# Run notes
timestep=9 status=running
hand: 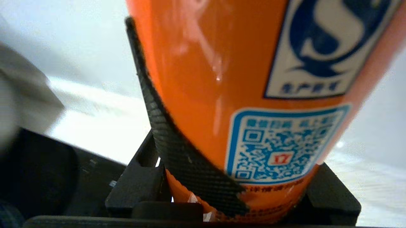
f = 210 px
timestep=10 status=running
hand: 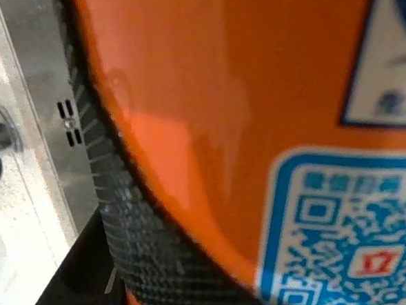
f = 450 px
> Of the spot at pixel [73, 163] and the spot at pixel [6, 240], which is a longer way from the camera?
The spot at pixel [6, 240]
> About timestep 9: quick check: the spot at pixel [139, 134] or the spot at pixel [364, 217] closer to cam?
The spot at pixel [364, 217]
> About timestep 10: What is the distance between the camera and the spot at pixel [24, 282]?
0.583 m
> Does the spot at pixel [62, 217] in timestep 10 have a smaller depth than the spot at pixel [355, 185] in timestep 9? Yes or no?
No
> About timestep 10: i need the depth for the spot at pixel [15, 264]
0.572 m
